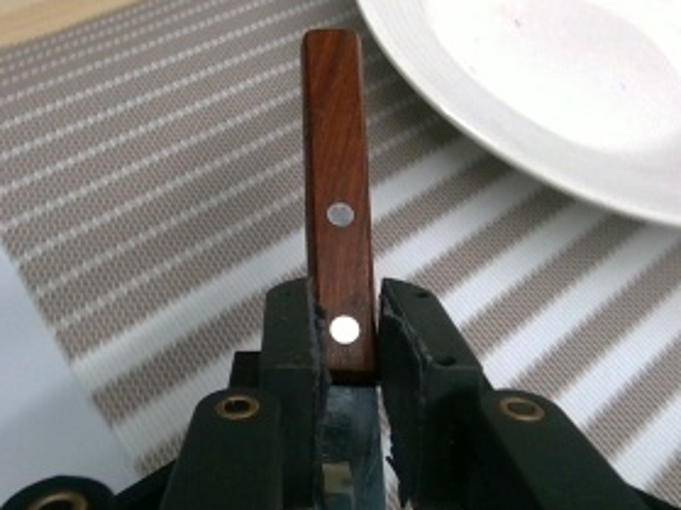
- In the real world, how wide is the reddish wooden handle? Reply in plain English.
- It measures about 1.2 cm.
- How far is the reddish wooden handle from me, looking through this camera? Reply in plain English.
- Roughly 10.7 cm.
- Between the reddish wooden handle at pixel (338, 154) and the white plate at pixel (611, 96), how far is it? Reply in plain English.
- They're about 16.4 cm apart.
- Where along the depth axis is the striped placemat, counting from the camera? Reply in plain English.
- Estimated at 17.8 cm.
